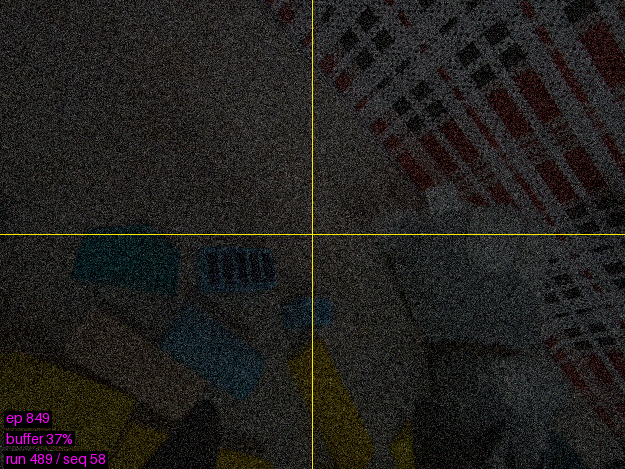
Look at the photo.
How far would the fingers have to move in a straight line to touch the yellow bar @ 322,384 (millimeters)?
174 millimetres

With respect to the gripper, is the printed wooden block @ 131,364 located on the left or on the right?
left

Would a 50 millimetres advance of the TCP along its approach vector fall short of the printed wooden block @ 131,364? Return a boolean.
true

